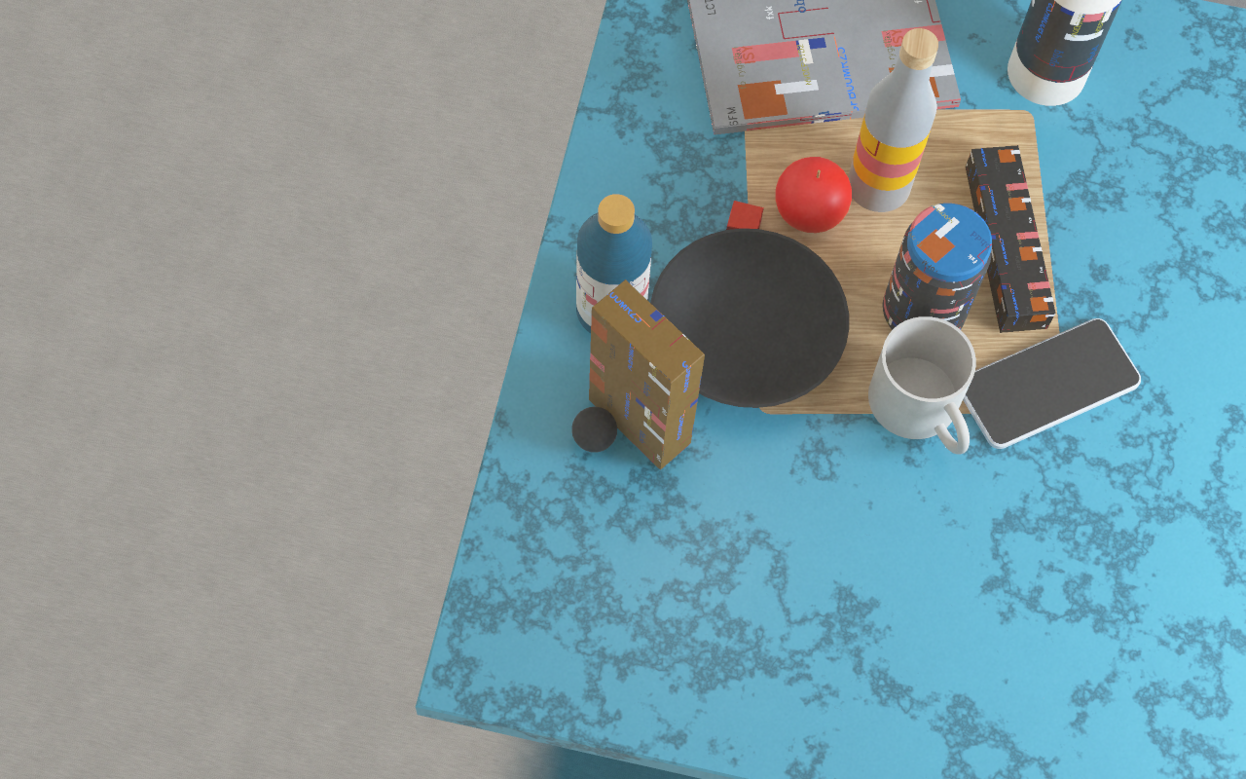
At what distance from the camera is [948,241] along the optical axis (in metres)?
1.635

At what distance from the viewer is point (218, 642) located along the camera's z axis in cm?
234.3

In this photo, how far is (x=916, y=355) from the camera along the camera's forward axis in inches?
68.25

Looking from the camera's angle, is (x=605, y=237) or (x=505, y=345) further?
(x=505, y=345)

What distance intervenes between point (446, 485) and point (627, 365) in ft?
2.952

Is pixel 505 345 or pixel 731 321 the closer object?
pixel 731 321

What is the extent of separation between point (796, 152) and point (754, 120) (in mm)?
50

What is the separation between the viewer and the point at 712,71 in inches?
72.73

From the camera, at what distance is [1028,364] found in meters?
1.734

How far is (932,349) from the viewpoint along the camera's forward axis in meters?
1.714

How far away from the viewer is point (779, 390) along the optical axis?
1.706 meters

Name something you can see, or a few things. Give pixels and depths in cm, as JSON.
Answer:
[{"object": "jar", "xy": [938, 266], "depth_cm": 162.5}, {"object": "ball", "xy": [594, 429], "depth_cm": 166.4}]

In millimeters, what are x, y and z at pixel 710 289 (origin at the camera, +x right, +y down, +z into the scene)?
(79, -91, 1756)

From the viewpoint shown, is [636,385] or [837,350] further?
[837,350]

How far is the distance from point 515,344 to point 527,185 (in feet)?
2.987

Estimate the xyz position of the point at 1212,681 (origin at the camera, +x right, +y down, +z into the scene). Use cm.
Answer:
(49.6, 24.5, 162.7)

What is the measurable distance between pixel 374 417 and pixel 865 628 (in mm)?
998

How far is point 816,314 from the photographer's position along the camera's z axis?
1.740 m
